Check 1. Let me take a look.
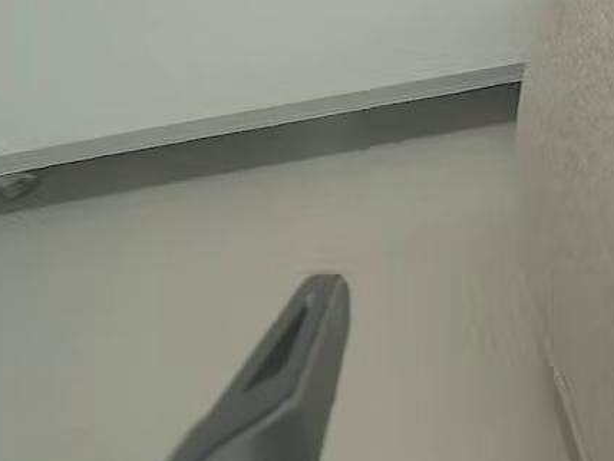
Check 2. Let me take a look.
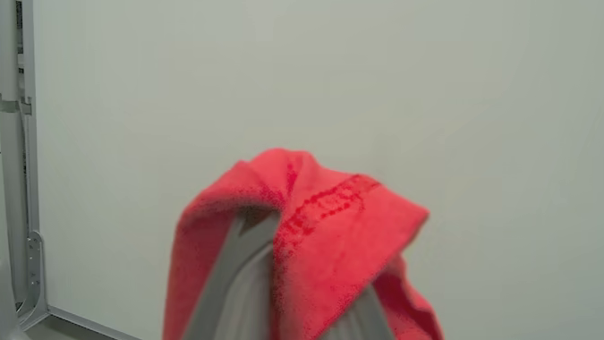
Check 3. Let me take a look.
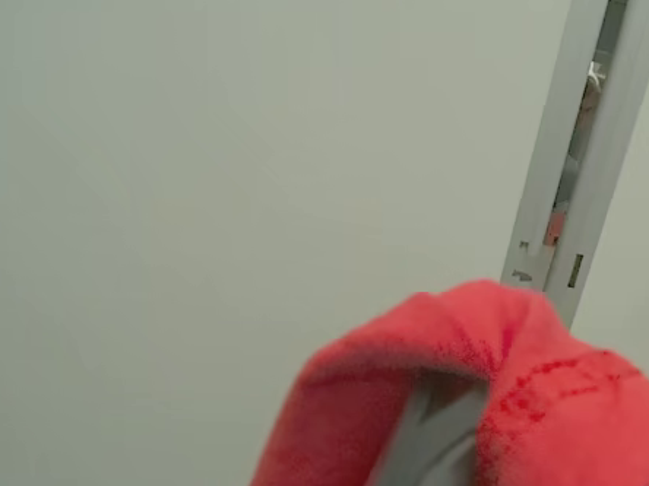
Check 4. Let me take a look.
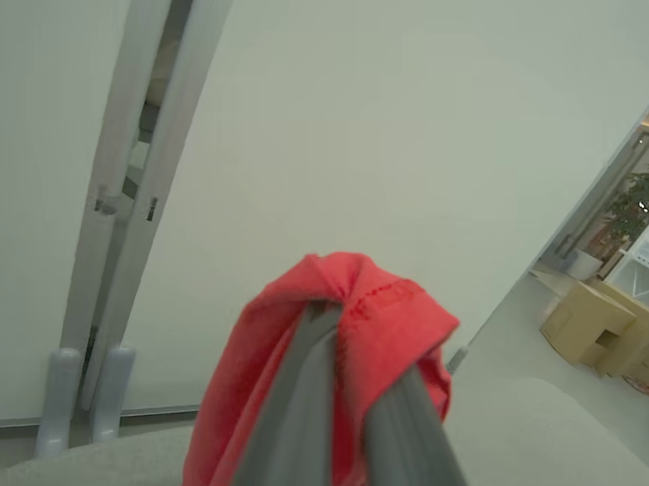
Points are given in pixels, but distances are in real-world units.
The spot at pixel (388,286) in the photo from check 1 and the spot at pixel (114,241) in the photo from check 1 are 27.5 centimeters apart.
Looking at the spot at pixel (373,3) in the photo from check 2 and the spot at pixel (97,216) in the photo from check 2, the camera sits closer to the spot at pixel (373,3) in the photo from check 2.
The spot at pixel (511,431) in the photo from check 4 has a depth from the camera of 58.6 centimeters.
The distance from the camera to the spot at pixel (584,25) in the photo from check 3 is 60.5 centimeters.
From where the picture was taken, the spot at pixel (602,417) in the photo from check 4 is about 165.1 centimeters away.
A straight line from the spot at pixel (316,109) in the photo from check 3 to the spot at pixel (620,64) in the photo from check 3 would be 27.5 centimeters long.
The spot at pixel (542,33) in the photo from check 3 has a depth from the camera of 60.7 centimeters.
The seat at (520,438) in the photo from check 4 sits 57.9 centimeters from the camera.
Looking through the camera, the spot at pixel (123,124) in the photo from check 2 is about 71.2 centimeters away.
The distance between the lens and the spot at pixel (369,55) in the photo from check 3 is 62.2 centimeters.
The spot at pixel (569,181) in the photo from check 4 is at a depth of 84.4 centimeters.
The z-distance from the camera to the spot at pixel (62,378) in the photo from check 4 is 53.6 centimeters.
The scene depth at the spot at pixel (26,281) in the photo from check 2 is 83.2 centimeters.
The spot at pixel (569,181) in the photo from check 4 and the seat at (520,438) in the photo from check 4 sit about 62.2 centimeters from each other.
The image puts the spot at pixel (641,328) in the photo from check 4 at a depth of 196.5 centimeters.
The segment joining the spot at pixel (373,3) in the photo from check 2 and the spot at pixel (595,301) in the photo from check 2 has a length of 47.6 centimeters.
